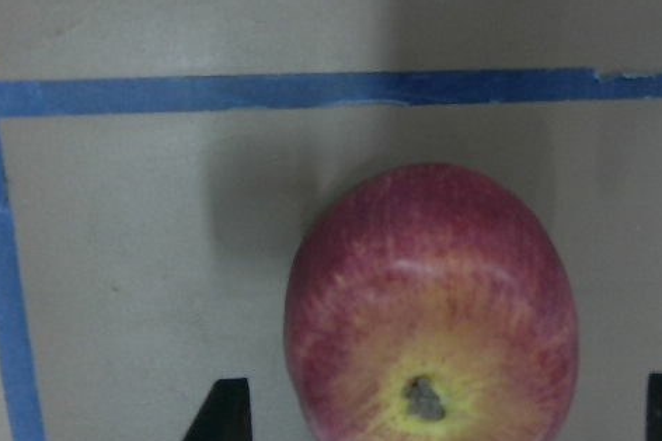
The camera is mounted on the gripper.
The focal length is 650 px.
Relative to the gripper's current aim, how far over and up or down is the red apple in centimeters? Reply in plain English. It needs 0.4 cm to the left and 2.5 cm up.
